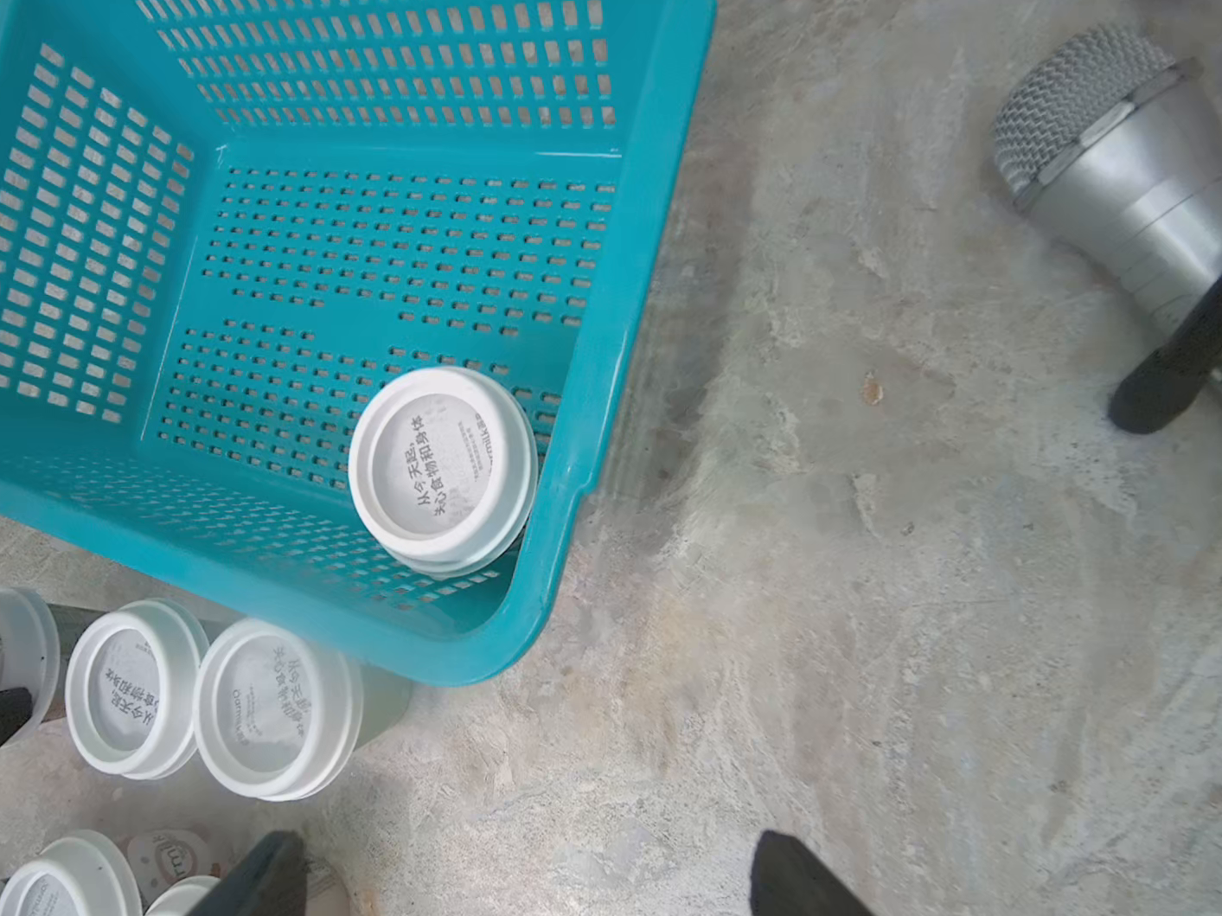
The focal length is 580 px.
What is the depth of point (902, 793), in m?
0.219
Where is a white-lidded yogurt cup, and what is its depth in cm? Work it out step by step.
Location: (445, 468)
Endpoints: (375, 538), (515, 398)
Size in pixels = √((515 − 375)² + (538 − 398)²) = 198 px
Physical size ≈ 6.9 cm
Distance from the camera = focal length × physical size / size in pixels = 580 × 6.9 / 198 = 20.2 cm
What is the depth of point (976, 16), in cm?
24.1
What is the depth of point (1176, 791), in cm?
19.3
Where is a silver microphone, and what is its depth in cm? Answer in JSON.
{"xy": [1115, 162], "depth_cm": 18.6}
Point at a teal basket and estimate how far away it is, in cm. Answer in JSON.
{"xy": [284, 190], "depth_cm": 35.4}
